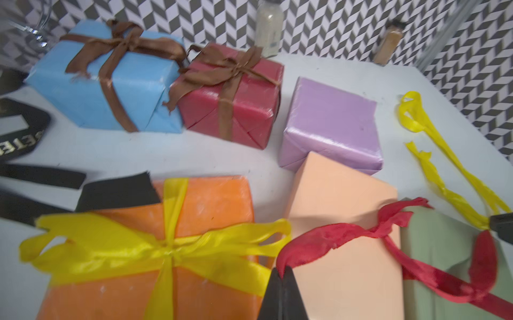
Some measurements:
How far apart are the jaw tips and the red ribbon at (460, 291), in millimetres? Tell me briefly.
The red ribbon at (460, 291) is 213 mm away.
